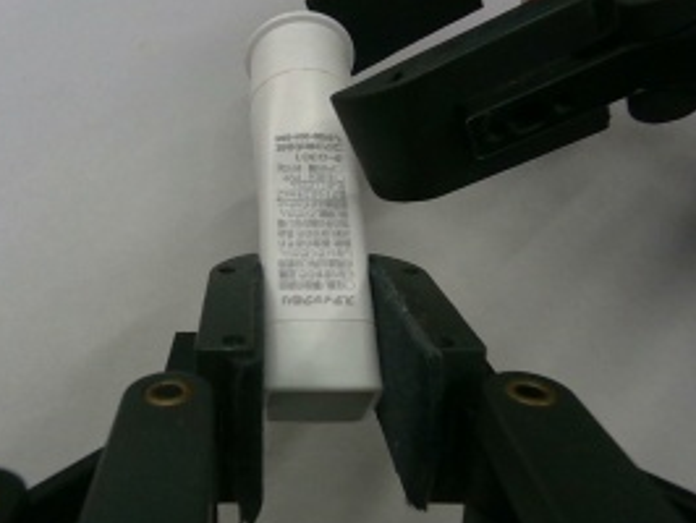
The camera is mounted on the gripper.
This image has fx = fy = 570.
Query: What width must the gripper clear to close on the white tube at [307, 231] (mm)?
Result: 16 millimetres
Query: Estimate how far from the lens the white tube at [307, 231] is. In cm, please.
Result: 9.1 centimetres
